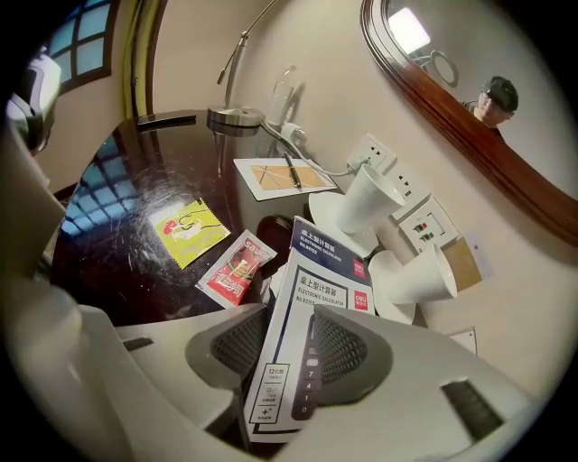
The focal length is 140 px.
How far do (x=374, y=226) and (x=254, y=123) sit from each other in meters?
0.445

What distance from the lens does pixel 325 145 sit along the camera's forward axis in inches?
13.20

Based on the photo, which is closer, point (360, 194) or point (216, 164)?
point (360, 194)

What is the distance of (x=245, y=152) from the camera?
0.260 metres

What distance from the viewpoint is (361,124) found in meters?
0.241

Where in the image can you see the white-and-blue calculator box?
(307, 297)

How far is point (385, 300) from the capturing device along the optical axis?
17.3 centimetres

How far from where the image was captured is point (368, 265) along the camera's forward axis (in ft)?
0.646

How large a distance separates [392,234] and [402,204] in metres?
0.132

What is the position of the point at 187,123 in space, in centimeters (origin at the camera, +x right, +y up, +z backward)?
(-28.0, 30.4, -26.0)

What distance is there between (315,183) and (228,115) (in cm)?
31.7

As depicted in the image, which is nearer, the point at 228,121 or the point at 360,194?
the point at 360,194

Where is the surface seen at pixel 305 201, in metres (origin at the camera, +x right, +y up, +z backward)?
(0.029, 0.056, -0.236)

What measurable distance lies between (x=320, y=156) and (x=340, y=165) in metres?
0.077

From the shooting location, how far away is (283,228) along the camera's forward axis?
0.607 ft

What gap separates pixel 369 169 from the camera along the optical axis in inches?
7.07

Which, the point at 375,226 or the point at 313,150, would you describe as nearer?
the point at 375,226

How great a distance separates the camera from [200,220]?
0.472 ft
